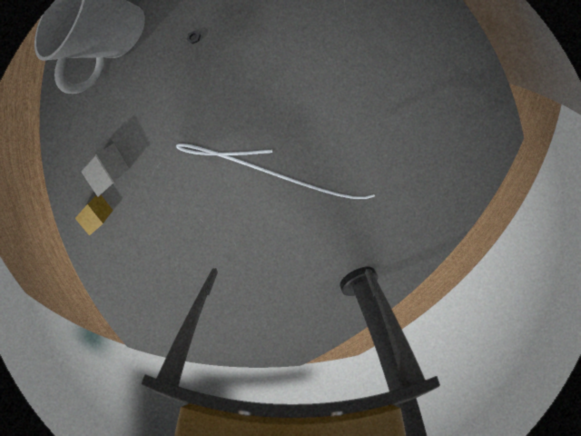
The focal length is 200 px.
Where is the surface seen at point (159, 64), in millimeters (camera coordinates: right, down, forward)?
(-141, -165, 136)

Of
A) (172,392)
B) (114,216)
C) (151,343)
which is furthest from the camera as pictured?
(151,343)

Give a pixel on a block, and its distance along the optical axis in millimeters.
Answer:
[94,214], 186 millimeters

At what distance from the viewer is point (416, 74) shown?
0.180 meters

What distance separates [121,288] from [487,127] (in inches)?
34.99

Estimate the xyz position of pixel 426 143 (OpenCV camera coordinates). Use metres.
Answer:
(0.211, -0.115, 0.246)

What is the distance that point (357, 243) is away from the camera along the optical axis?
1.153ft

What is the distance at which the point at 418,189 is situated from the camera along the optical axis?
11.74 inches

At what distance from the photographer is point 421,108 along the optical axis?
0.690 ft

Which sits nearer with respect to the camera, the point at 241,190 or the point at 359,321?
the point at 241,190

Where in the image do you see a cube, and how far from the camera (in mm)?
[104,169], 152 mm

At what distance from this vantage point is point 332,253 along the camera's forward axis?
356 mm

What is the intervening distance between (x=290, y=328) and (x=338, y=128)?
1.819 feet

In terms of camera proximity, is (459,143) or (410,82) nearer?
(410,82)

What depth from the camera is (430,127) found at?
0.229 m

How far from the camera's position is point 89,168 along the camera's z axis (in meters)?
0.144

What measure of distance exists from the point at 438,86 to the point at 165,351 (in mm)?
1185

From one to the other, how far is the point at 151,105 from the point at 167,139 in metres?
0.047

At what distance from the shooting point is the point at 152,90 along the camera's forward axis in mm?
152

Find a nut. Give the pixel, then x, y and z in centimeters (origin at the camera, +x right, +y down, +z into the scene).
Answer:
(192, 34), at (-9.9, -18.6, 12.3)
